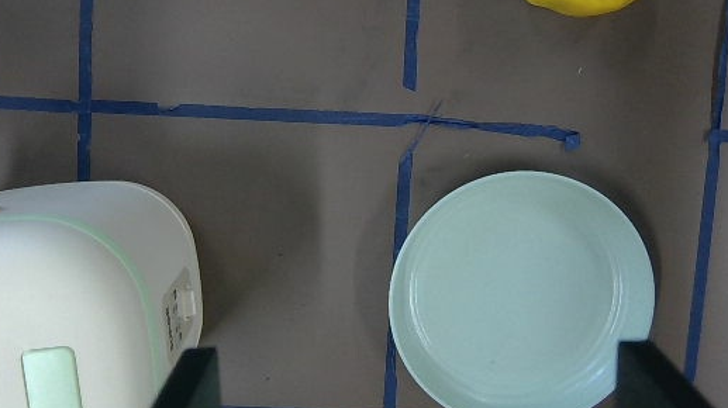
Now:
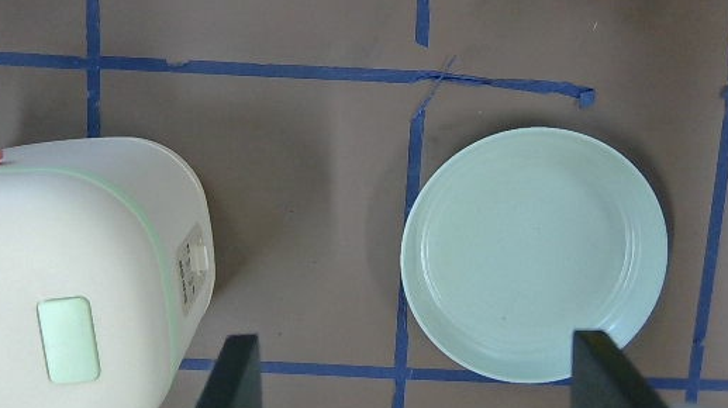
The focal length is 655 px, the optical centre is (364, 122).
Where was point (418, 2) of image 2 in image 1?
[406, 47]
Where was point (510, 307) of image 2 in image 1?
[499, 351]
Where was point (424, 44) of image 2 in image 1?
[412, 88]
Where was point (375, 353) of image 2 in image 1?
[363, 398]
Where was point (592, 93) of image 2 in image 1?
[577, 136]
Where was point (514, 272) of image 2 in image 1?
[503, 315]
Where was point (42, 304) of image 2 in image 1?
[27, 354]
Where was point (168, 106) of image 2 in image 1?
[158, 149]
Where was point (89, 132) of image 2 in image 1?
[79, 176]
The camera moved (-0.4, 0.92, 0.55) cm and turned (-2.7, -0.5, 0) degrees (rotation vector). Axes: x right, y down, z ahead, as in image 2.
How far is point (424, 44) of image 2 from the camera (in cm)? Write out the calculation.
Same point in image 1: (412, 88)
Lens distortion: small
Without the rotation = (412, 88) rotated by (2.7, 0.5, 0) degrees = (418, 57)
Disparity in y = 57 - 44 = 13 px
Pixels from centre = 57 - 122 = -65 px
Depth = (focal length × move down - pixels from centre × move ahead) / disparity = (655 × 0.92 - (-65) × 0.55) / 13 = (602.6 - (-35.75)) / 13 = 638.35 / 13 = 49.1 cm
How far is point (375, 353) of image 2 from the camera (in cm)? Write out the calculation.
Same point in image 1: (363, 398)
Lens distortion: small
Without the rotation = (363, 398) rotated by (2.7, 0.5, 0) degrees = (369, 362)
Disparity in y = 362 - 353 = 9 px, too small to triangulate
Estimated depth ≈ 52.7 cm
